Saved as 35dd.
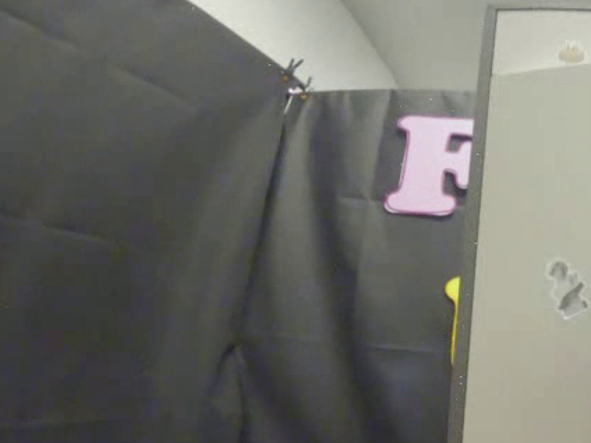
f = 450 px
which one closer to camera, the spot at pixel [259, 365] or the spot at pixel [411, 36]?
The closer one is the spot at pixel [259, 365].
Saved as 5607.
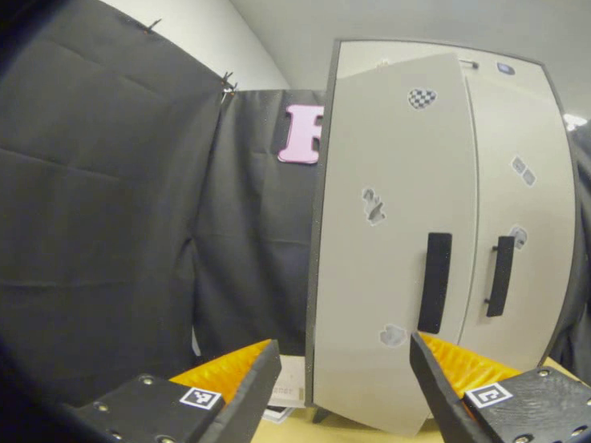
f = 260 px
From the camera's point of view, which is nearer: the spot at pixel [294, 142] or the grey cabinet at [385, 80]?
The grey cabinet at [385, 80] is nearer the lens.
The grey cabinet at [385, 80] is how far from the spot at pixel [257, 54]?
Straight line: 239.2 cm.
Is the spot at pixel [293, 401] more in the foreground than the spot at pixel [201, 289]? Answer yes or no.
yes
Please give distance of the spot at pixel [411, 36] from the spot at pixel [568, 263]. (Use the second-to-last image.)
Estimated: 284.1 cm.
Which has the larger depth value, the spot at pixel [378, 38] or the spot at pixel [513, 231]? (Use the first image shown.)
The spot at pixel [378, 38] is more distant.
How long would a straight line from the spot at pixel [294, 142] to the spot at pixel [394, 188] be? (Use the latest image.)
My estimate is 87.2 cm.
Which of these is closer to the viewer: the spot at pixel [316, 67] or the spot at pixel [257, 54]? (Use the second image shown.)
The spot at pixel [257, 54] is nearer.
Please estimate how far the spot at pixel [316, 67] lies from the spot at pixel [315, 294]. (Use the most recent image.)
Roughly 302.3 cm in a straight line.
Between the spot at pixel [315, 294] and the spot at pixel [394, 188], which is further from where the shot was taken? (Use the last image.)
The more distant is the spot at pixel [315, 294].
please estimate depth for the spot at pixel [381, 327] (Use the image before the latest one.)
It's roughly 105.1 cm from the lens.
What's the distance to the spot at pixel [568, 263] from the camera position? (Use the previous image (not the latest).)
Around 37.5 cm.
